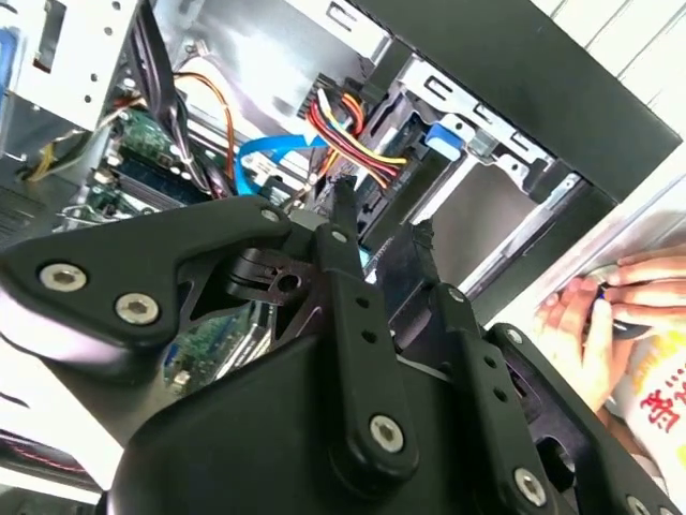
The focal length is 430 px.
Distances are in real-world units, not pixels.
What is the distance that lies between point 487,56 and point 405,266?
0.297 feet

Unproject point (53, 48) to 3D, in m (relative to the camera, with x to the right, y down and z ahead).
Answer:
(-0.114, -0.081, 0.166)

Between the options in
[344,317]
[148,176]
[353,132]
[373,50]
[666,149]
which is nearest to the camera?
[344,317]

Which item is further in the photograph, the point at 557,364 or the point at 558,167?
the point at 557,364

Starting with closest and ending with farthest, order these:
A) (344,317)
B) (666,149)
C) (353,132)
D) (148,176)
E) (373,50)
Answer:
(344,317) < (373,50) < (666,149) < (353,132) < (148,176)

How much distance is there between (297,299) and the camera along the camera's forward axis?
0.111m

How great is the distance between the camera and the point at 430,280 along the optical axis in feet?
0.413

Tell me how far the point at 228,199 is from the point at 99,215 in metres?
0.310

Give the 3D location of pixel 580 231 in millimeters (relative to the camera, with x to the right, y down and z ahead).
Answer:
(116, -12, 204)

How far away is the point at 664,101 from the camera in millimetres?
343

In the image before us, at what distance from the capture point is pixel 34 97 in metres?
0.175

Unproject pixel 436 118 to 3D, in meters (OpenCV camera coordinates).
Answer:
(0.043, -0.061, 0.190)

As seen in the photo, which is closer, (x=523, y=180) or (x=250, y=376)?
(x=250, y=376)

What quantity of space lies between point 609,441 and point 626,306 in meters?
0.370

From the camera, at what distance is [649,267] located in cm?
38.6

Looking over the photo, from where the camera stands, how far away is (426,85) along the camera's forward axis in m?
0.170

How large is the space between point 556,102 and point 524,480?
0.509 ft

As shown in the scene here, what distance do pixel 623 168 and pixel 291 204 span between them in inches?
8.03

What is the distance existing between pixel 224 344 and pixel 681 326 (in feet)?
1.350

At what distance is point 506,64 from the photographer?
0.536 feet

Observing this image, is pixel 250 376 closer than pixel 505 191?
Yes

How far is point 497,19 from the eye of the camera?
155 mm

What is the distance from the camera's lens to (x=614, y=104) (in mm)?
173
